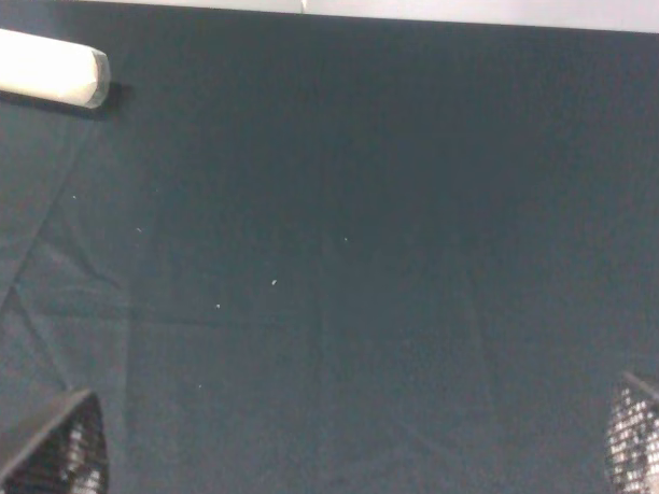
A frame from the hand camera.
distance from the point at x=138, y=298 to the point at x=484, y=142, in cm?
~29.4cm
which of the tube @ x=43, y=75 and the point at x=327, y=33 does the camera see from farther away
the point at x=327, y=33
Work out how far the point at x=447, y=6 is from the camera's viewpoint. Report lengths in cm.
~62.7cm
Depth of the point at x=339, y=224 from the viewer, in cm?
~47.7cm
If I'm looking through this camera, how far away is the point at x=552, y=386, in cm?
~39.9cm
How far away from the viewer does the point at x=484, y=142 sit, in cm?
~53.1cm
